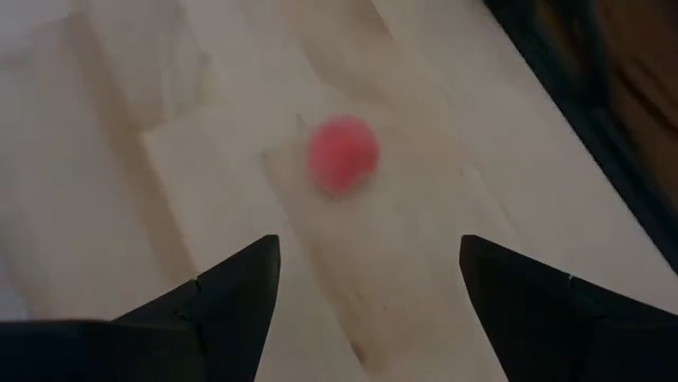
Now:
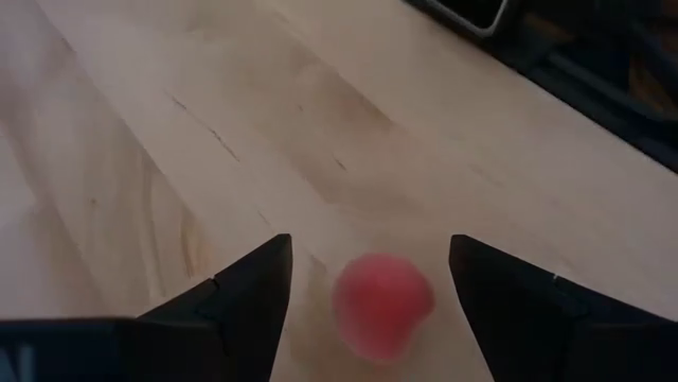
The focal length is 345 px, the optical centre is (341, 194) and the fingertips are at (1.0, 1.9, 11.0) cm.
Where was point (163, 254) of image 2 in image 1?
[180, 84]
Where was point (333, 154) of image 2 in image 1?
[335, 48]
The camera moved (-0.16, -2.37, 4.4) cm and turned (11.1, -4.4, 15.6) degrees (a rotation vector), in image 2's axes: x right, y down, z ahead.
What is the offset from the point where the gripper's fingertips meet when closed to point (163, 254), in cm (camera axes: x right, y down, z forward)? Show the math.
Match in image 1: (180, 84)
Lens distortion: small
With the camera's turn undone = (180, 84) rotated by (-11.1, 4.4, -15.6) degrees = (202, 196)
Disparity in y = 196 - 254 = -58 px
Pixels from centre = 196 - 194 = 2 px
Depth = (focal length * move down - pixels from centre * move ahead) / disparity = (345 * (-2.37) - 2 * 4.4) / (-58) = (-817.65 - 8.8) / (-58) = -826.45 / (-58) = 14.2 cm
Right of the camera = (x - centre x) * depth / focal length = (163 - 341) * 14.2 / 345 = -7.3 cm
Down from the camera = (y - centre y) * depth / focal length = (254 - 194) * 14.2 / 345 = 2.5 cm
From the fingertips = (right, down, depth) - fingertips = (-7.3, 2.5, 14.2) - (1.0, 1.9, 11.0) = (-8.3, 0.6, 3.2) cm
Between the fingers? no
